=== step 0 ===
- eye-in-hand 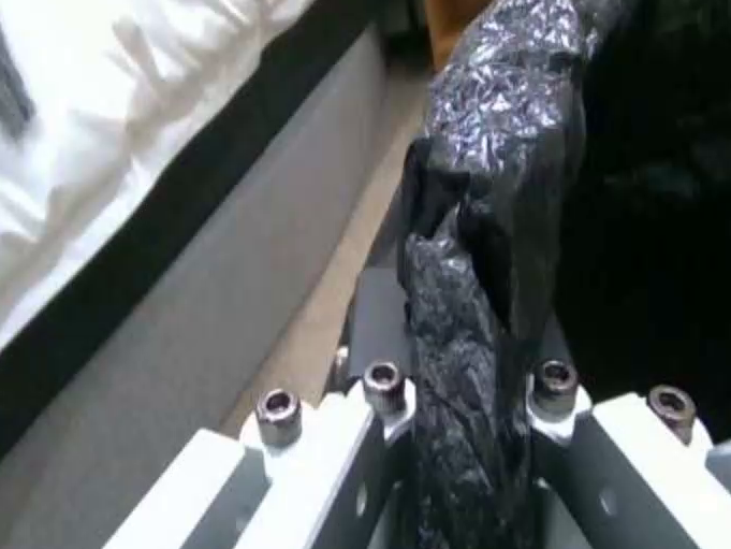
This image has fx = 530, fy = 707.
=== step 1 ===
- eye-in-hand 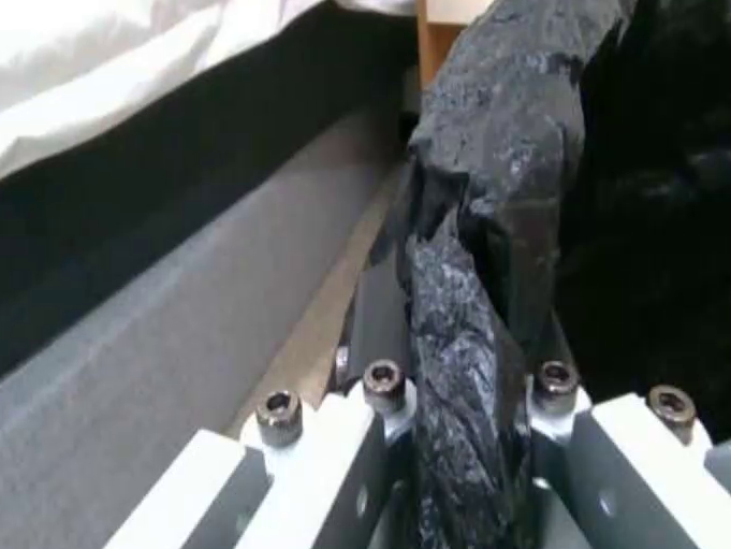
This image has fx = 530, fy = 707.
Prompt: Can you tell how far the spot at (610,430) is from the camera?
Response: 79 millimetres.

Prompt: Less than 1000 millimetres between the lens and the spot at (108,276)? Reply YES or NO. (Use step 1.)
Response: YES.

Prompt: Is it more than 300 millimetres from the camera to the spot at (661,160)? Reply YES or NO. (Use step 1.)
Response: NO.

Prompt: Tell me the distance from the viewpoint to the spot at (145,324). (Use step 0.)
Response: 598 millimetres.

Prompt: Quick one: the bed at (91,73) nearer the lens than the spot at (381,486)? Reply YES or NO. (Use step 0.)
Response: NO.

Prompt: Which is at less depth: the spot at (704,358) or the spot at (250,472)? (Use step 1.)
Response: The spot at (250,472).

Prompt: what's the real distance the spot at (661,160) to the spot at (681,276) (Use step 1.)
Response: 41 millimetres.

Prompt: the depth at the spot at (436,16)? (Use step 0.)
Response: 1383 millimetres.

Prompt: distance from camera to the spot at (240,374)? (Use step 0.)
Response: 735 millimetres.

